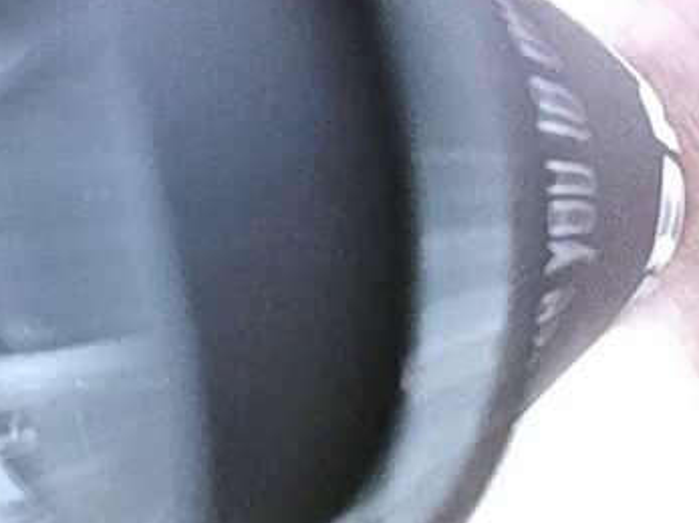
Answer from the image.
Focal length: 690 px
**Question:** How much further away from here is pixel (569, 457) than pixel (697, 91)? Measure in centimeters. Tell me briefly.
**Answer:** Pixel (569, 457) sits deeper in the scene than pixel (697, 91), by 2.0 cm.

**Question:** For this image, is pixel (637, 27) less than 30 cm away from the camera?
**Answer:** Yes.

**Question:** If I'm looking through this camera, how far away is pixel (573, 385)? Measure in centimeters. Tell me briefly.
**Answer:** Pixel (573, 385) lies at roughly 15.0 cm from the camera.

